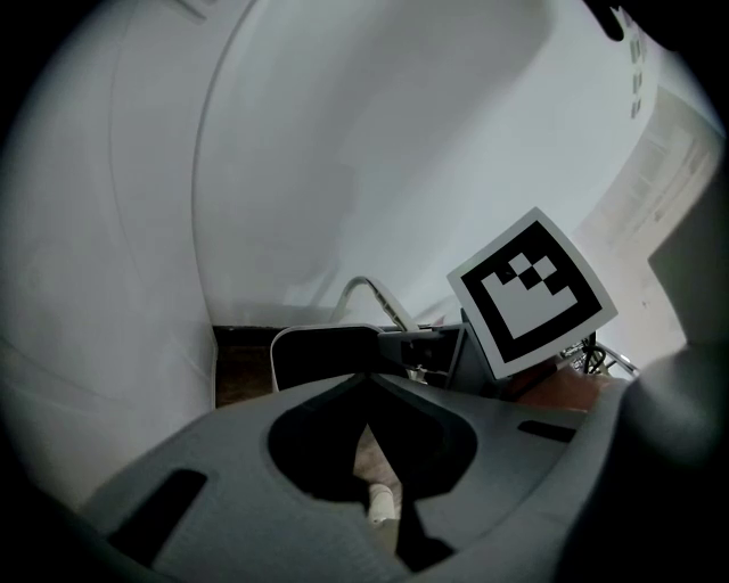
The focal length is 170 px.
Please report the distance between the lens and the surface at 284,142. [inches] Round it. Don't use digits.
five inches

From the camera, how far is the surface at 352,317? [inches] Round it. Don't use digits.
nineteen inches

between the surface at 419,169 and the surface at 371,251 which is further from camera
the surface at 371,251

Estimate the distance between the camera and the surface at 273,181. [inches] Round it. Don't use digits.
six inches

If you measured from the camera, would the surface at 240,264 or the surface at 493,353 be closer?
the surface at 493,353

